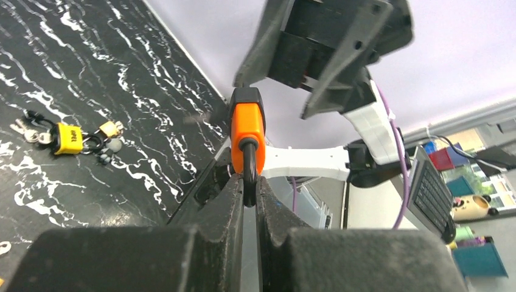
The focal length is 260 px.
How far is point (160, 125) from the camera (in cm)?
60.6
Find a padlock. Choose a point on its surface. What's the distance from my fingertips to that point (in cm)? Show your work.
Where the fingertips would meet: pixel (249, 179), depth ≈ 14.9 cm
Padlock: pixel (67, 134), depth ≈ 42.2 cm
Ahead = object depth − fingertip depth = 42.2 − 14.9 = 27.3 cm
Right of the fingertips ≈ -29.9 cm
Down from the fingertips ≈ -4.1 cm
Straight-line distance = √(ahead² + right² + down²) = √(27.3² + (-29.9)² + (-4.1)²) = 40.7 cm
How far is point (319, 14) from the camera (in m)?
0.247
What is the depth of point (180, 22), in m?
0.762
